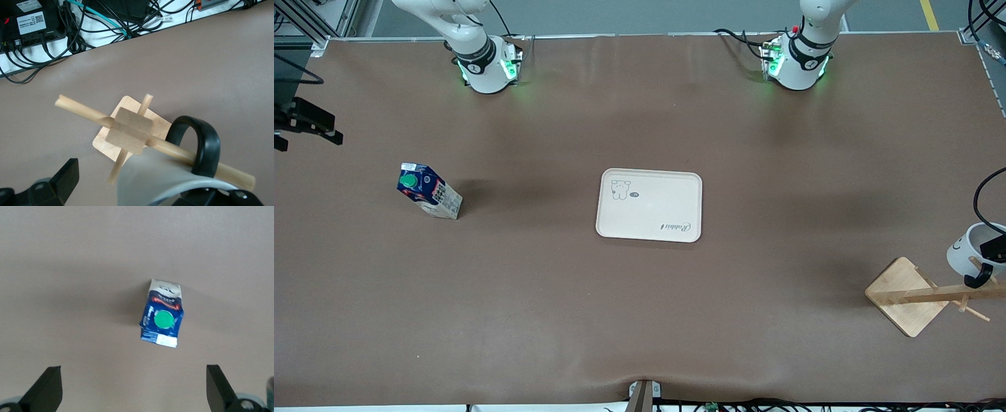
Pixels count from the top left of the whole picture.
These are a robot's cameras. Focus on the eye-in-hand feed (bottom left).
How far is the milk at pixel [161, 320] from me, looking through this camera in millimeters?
448

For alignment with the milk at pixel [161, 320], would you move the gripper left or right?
right

